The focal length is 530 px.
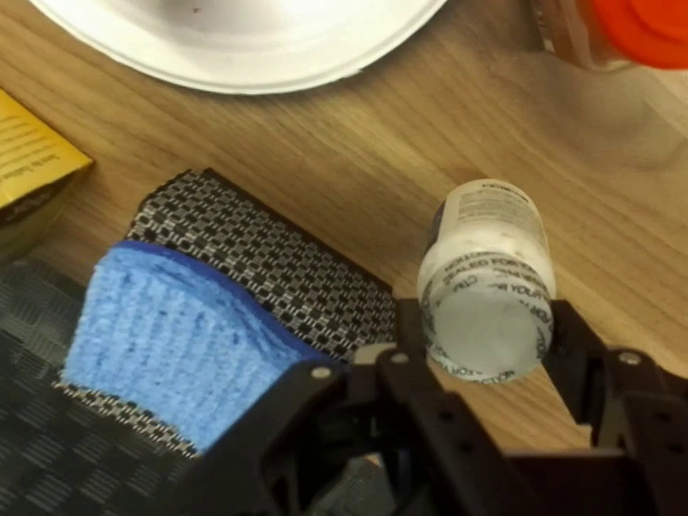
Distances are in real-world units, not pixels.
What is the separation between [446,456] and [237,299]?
13.2cm

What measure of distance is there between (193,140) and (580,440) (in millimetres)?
267

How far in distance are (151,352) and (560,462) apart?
0.530 ft

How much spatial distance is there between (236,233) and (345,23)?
0.093 meters

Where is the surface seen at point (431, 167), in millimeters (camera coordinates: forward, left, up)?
(239, -40, 42)

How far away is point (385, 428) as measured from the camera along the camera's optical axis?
0.387 feet

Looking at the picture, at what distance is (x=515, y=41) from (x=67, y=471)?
420 millimetres

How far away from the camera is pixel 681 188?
22.3 cm

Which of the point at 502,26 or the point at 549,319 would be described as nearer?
the point at 549,319

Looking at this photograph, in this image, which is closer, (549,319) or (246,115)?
(549,319)

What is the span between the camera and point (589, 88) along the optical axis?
212 millimetres

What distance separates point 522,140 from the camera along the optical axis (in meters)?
0.226

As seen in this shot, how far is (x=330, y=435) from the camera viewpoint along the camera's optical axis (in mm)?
115

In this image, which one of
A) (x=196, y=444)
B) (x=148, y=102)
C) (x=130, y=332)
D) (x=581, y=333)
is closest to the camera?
(x=581, y=333)

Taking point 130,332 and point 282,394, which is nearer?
point 282,394

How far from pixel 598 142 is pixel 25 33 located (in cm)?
25.5

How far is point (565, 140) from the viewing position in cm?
22.3

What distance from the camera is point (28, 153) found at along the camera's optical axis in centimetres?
23.8

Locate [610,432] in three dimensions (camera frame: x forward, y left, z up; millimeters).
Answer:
(107, -57, -37)

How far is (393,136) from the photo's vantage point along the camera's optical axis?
0.236 m

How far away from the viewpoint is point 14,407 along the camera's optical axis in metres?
0.426

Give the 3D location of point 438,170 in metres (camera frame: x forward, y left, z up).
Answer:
(0.239, -0.044, 0.040)

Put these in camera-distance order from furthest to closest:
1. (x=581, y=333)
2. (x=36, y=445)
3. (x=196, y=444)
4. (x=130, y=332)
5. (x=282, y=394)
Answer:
(x=36, y=445)
(x=196, y=444)
(x=130, y=332)
(x=581, y=333)
(x=282, y=394)
